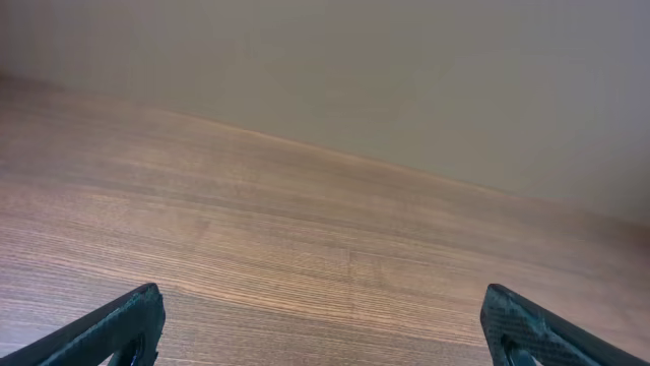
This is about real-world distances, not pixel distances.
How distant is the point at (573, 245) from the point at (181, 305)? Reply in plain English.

It comes to 24.0 inches.

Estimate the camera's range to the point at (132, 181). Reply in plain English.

I'd estimate 15.4 inches.

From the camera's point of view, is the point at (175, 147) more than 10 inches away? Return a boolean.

true

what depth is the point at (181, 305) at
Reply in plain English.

Estimated at 10.7 inches.

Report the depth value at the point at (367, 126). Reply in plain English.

The depth is 23.6 inches.

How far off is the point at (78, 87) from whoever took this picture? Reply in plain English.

It's about 22.0 inches away.

